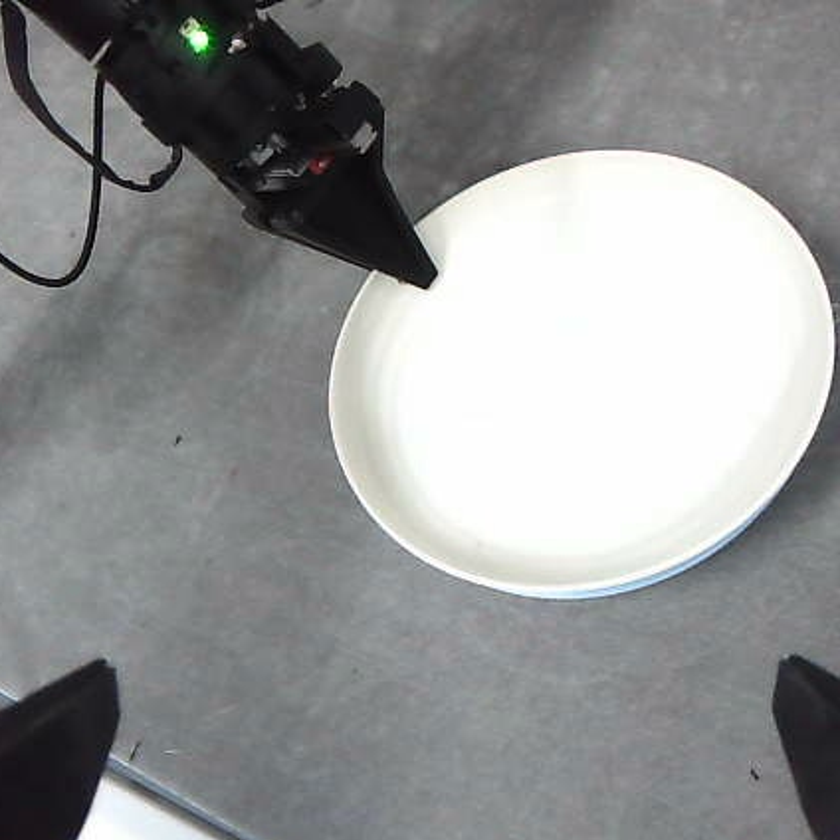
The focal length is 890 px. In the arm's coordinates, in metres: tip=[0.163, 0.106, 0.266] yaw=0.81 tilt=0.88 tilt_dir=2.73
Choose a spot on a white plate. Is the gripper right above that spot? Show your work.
White plate: pixel (563, 420)
Spot straight below the gripper: (696, 820)
Error right in the image: about -0.036 m
Error up in the image: about 0.162 m
Image right, in the arm's axes = (cos(yaw), sin(yaw)) = (cos(0.81), sin(0.81)) = (0.689, 0.724)
Image up, in the arm's axes = (-sin(yaw), cos(yaw)) = (-0.724, 0.689)
Move = error right * image right + error up * image up = -0.036 * (0.689, 0.724) + 0.162 * (-0.724, 0.689) = (-0.142, 0.086) m
Goal = tip + move = (0.163, 0.106) + (-0.142, 0.086) = (0.021, 0.192) m
Length of the move = sqrt((-0.142)^2 + 0.086^2) = 0.166 m
Lined up (within 0.02 m)? 0.166 >= 0.02, so no
